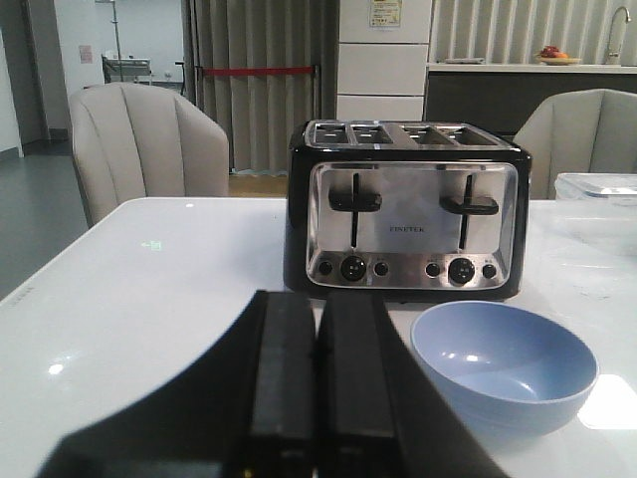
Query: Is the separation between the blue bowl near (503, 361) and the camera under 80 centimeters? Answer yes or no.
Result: yes
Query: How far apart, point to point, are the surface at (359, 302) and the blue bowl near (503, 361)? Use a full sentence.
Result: The 3D distance between the surface at (359, 302) and the blue bowl near (503, 361) comes to 36.0 centimeters.
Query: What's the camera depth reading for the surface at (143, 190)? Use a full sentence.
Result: Relative to the camera, the surface at (143, 190) sits at a depth of 156.4 centimeters.
